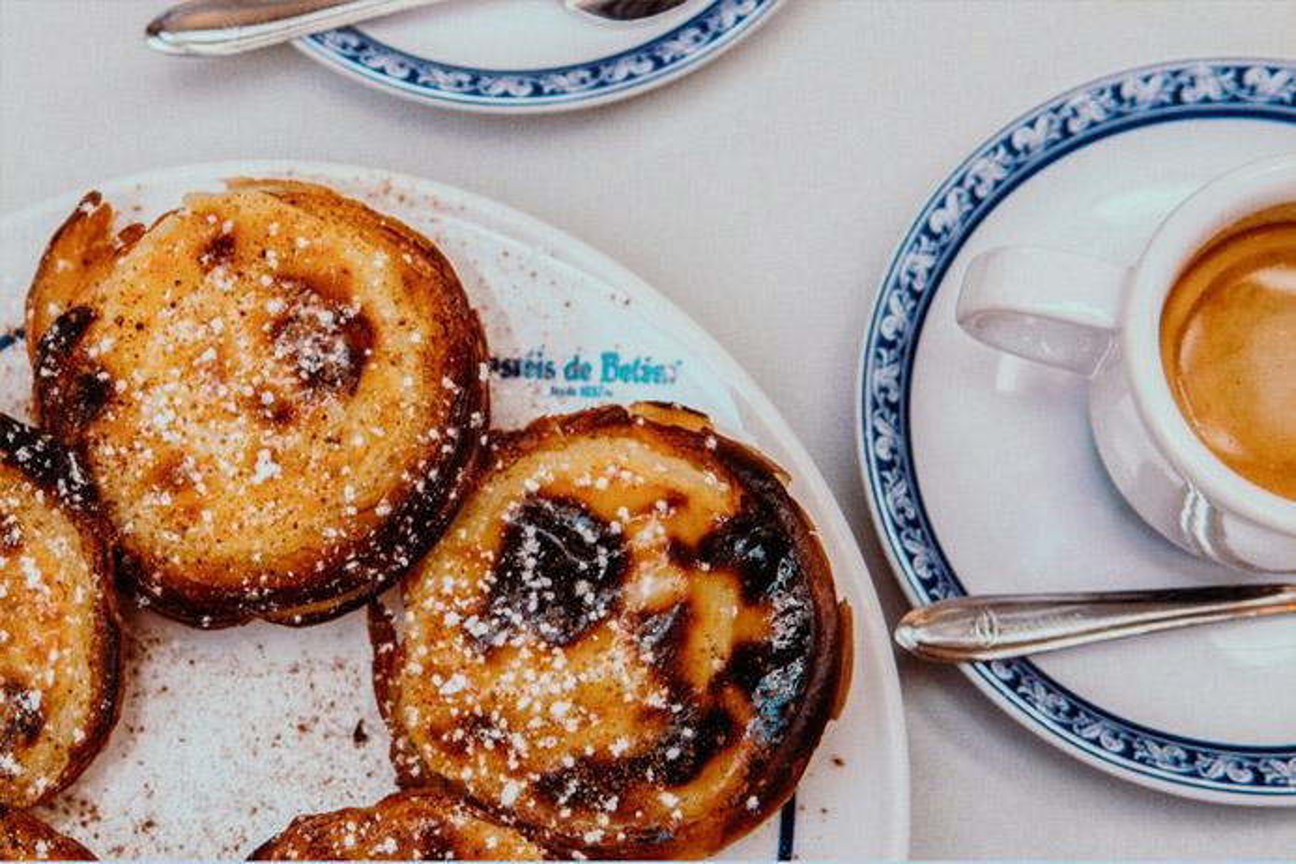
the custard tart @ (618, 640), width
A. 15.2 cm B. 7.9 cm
B

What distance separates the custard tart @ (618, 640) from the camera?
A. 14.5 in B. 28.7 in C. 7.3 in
A

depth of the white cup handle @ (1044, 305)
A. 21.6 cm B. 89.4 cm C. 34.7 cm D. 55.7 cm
C

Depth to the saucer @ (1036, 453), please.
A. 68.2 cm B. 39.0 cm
B

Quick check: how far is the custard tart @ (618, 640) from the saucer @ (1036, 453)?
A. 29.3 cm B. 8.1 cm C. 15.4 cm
B

